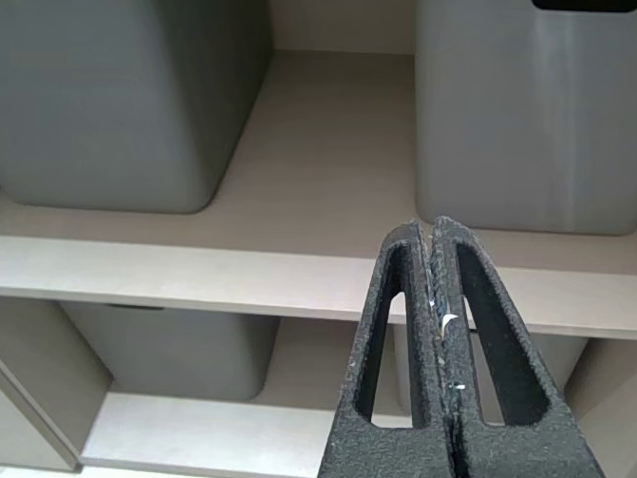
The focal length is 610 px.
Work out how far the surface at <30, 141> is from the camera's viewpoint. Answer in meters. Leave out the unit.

0.587

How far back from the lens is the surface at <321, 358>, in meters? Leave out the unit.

0.961

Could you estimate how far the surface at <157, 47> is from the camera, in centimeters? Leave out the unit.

50.4

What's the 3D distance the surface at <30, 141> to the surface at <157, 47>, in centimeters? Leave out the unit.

17.0

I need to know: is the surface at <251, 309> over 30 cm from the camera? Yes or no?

Yes.

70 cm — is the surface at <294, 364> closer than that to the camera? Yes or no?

No.

